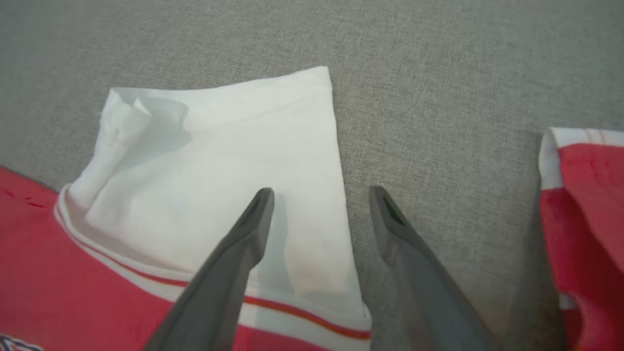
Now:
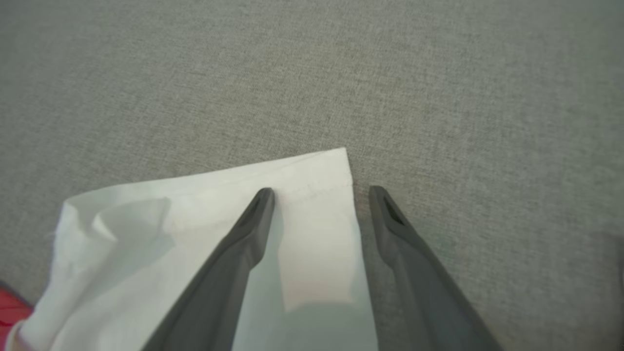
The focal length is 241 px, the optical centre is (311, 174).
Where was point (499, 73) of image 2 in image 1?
[456, 15]
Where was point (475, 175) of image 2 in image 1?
[429, 88]
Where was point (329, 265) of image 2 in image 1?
[312, 154]
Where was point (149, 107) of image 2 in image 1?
[167, 41]
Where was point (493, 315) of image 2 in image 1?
[435, 186]
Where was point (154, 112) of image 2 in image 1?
[172, 45]
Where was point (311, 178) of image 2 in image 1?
[300, 93]
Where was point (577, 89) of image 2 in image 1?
[519, 28]
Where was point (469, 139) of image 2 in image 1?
[426, 63]
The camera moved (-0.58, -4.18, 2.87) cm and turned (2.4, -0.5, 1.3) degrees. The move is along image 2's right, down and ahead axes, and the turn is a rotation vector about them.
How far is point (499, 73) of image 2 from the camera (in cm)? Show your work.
Match in image 1: (456, 15)
Lens distortion: small
Corrected for the turn = (456, 15) rotated by (-2.4, 0.5, -1.3) degrees = (452, 25)
Shift in y = 25 - 73 = -48 px
Pixels from centre = 25 - 174 = -149 px
Depth = (focal length * move down - pixels from centre * move ahead) / shift = (241 * (-4.18) - (-149) * 2.87) / (-48) = (-1007.38 - (-427.63)) / (-48) = -579.75 / (-48) = 12.1 cm
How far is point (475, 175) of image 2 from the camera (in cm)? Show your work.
Match in image 1: (429, 88)
Lens distortion: small
Corrected for the turn = (429, 88) rotated by (-2.4, 0.5, -1.3) degrees = (428, 96)
Shift in y = 96 - 175 = -79 px
Pixels from centre = 96 - 174 = -78 px
Depth = (focal length * move down - pixels from centre * move ahead) / shift = (241 * (-4.18) - (-78) * 2.87) / (-79) = (-1007.38 - (-223.86)) / (-79) = -783.52 / (-79) = 9.9 cm
